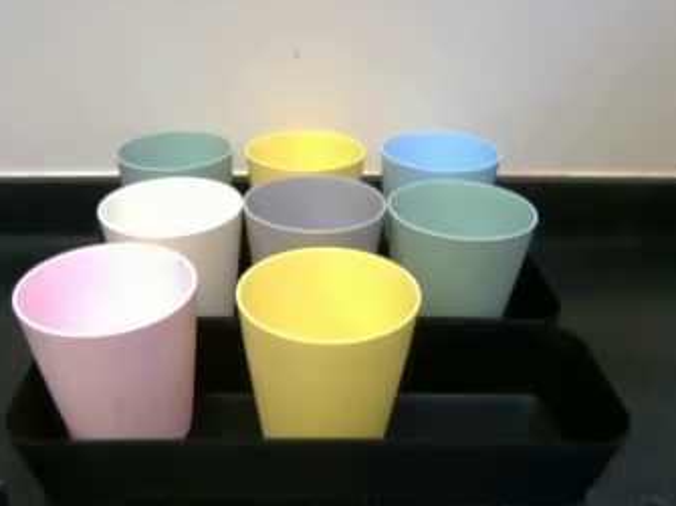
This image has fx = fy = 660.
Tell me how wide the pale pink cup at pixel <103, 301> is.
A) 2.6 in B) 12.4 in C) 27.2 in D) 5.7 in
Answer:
A)
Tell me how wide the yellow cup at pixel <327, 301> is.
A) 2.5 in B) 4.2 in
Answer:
A)
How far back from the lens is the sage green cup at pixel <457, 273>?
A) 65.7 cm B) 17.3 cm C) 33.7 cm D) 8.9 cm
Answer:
C)
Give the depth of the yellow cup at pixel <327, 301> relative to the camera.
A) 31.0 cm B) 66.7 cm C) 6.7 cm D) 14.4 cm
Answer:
A)
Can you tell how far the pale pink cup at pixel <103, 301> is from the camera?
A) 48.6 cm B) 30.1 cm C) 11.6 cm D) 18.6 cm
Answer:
B)
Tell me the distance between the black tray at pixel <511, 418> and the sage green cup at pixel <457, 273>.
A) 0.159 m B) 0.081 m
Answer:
B)
